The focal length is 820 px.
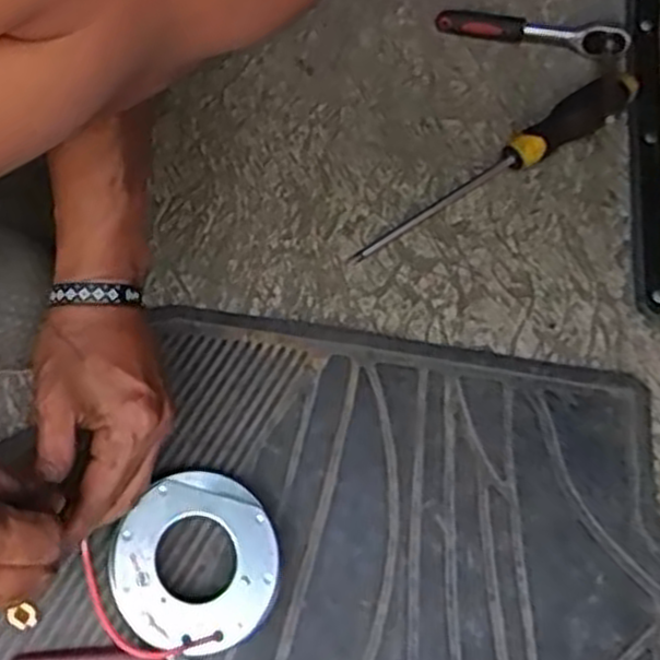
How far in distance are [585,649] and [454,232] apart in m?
0.266

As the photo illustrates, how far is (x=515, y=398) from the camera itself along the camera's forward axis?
1.824 feet

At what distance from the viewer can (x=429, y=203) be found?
2.008 feet

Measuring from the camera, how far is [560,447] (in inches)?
21.59

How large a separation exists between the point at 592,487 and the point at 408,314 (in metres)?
0.150

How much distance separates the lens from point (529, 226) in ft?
2.008

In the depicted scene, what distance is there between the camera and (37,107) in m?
0.221

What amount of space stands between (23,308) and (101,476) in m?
0.140

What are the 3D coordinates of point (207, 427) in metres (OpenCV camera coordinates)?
(-0.078, 0.060, 0.524)

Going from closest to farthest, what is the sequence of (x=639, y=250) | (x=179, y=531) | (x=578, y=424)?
(x=179, y=531), (x=578, y=424), (x=639, y=250)

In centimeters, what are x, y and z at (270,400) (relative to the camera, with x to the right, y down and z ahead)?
(-3.9, 4.3, 53.5)

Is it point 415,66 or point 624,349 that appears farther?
point 415,66

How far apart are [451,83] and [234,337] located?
10.99 inches

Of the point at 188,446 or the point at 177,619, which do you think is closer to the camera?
the point at 177,619

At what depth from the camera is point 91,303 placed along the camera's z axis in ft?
1.412

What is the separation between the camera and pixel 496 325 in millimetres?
578

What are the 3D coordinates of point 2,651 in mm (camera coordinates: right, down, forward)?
(-180, 174, 459)

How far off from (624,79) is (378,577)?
0.396m

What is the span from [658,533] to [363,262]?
0.779 ft

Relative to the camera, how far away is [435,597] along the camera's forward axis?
50.8 centimetres

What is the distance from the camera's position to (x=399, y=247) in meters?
0.592

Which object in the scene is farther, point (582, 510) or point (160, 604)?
point (582, 510)

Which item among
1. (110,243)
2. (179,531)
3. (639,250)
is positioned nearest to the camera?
(110,243)
